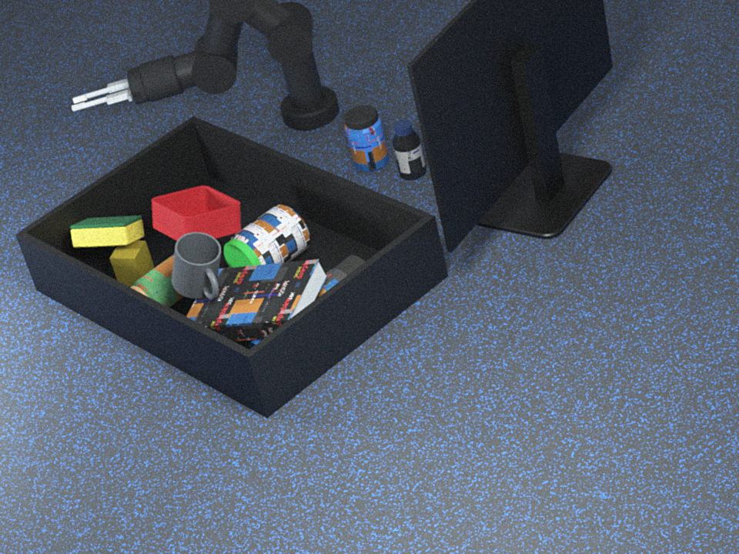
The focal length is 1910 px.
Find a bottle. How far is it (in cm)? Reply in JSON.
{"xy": [408, 151], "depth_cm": 326.0}
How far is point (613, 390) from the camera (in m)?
2.76
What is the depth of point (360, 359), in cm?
293.1
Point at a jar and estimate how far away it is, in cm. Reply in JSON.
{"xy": [366, 138], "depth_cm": 329.3}
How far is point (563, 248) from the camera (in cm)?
305.2
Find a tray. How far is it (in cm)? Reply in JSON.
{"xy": [196, 213], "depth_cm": 318.9}
